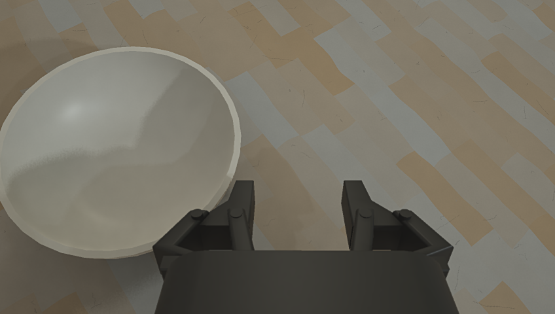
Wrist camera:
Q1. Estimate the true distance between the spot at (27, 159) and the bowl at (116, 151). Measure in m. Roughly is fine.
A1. 0.04 m.

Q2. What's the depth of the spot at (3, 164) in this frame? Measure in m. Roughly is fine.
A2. 0.17 m.

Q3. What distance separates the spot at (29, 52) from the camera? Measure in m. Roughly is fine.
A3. 0.24 m.

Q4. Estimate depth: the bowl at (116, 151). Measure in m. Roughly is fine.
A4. 0.21 m.

